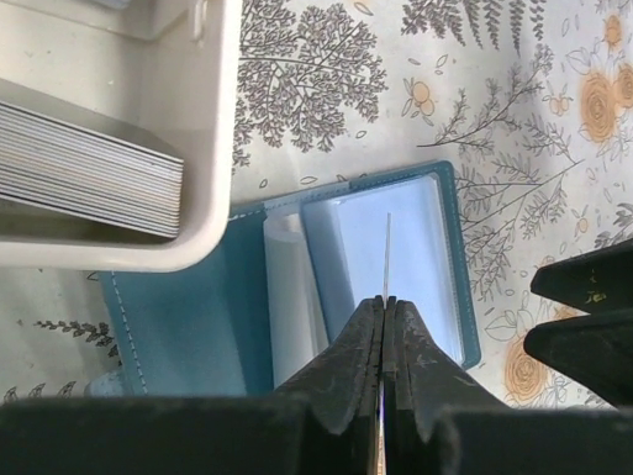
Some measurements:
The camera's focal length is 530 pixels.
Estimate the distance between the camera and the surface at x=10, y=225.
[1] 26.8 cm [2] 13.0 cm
[2]

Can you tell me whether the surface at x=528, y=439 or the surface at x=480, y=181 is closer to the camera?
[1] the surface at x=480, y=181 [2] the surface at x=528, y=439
[2]

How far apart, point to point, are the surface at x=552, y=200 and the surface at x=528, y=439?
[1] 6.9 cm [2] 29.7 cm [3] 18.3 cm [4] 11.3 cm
[2]

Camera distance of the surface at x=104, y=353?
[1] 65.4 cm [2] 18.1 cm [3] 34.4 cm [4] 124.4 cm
[2]

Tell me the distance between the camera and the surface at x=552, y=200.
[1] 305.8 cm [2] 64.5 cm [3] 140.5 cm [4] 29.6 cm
[4]

